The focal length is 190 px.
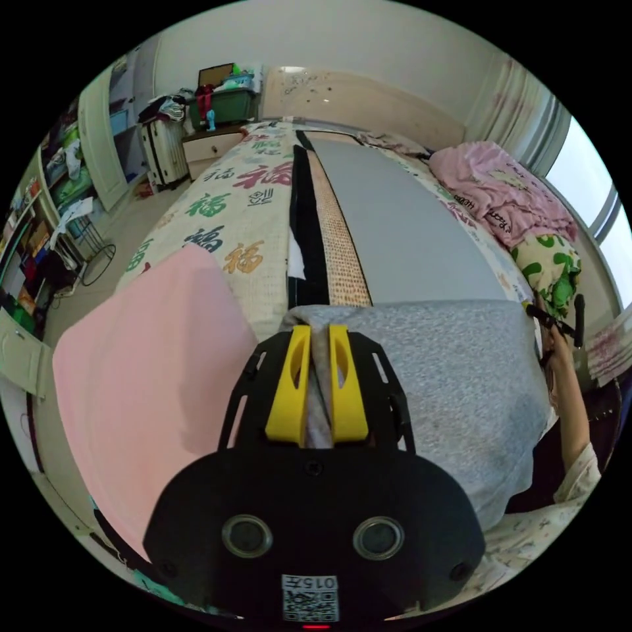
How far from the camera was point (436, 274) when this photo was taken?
1.111 feet

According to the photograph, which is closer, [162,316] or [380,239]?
[162,316]

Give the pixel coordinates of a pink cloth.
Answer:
(151, 368)

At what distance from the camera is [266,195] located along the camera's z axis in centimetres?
39.3

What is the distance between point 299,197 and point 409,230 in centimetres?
28.3

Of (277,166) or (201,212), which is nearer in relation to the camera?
(201,212)

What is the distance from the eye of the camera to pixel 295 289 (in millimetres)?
274

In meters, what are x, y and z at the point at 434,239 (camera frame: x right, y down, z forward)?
(0.307, -0.220, 0.406)

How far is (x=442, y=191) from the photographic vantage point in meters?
0.731

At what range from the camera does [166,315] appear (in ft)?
0.540

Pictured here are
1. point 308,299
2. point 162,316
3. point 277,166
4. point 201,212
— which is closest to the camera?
point 162,316

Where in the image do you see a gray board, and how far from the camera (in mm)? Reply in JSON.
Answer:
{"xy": [401, 224], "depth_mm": 403}

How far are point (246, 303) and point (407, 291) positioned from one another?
0.264 metres

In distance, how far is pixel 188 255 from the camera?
0.200 metres

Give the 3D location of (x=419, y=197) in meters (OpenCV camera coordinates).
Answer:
(0.392, -0.486, 0.559)

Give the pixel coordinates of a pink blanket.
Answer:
(500,191)

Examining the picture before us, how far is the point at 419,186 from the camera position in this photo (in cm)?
64.5

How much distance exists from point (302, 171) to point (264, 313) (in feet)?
1.707

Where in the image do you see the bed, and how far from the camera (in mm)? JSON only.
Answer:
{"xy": [257, 197], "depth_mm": 393}

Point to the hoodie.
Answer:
(454, 382)

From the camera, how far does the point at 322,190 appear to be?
0.444 m

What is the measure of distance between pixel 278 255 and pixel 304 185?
29.1 centimetres
